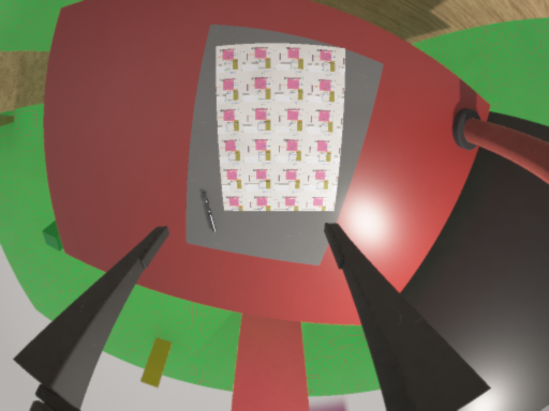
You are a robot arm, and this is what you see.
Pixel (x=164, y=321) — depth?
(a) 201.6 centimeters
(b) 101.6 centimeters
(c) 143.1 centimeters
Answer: (a)
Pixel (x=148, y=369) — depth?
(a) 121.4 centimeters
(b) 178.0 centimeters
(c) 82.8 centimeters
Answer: (b)
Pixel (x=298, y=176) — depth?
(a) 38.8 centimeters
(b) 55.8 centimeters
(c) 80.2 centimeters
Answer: (a)
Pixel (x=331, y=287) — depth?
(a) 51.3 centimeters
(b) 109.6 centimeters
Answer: (a)
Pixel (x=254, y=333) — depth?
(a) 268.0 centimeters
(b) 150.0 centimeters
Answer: (b)
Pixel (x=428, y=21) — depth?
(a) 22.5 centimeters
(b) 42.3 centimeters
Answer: (b)
